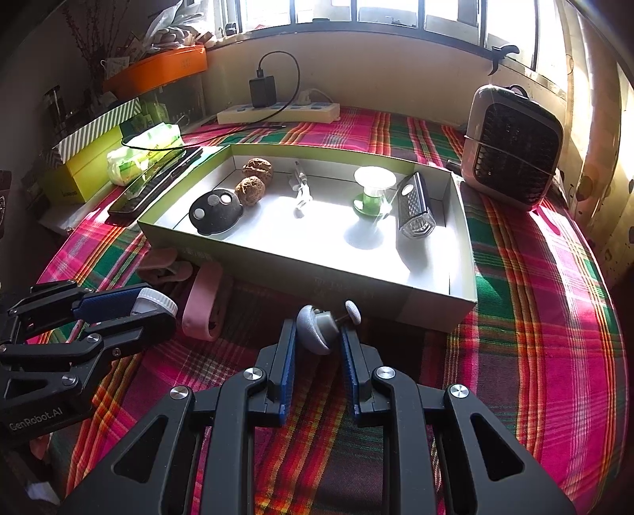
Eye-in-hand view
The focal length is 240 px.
Estimate the camera's range to the point at (382, 325). In cm, please. Round it.
Answer: 14 centimetres
Estimate the camera's range to the point at (424, 344). In cm, please. Round it.
Answer: 13 centimetres
Estimate the camera's range to the point at (464, 91). In cm, please. Round it.
Answer: 34 centimetres
Estimate the camera's range to the point at (329, 118). In cm, please. Round it.
Answer: 37 centimetres
Estimate the camera's range to the point at (408, 216). In cm, please. Round it.
Answer: 17 centimetres
Estimate the camera's range to the point at (395, 167). In cm, please. Round it.
Answer: 21 centimetres
Give me the direct distance from the point at (382, 325) to the point at (329, 118). In cm, please. Round it.
Answer: 38 centimetres
